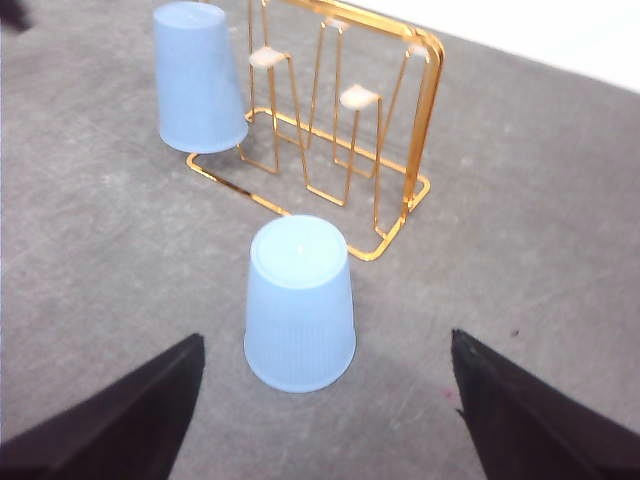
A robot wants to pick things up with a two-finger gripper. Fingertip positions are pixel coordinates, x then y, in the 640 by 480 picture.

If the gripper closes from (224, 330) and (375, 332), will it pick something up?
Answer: No

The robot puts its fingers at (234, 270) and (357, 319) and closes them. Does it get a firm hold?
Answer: Yes

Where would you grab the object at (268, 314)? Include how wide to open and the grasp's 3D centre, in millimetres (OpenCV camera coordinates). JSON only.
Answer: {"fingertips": [[230, 294], [366, 290]], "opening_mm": 84, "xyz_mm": [-18, 33, 279]}

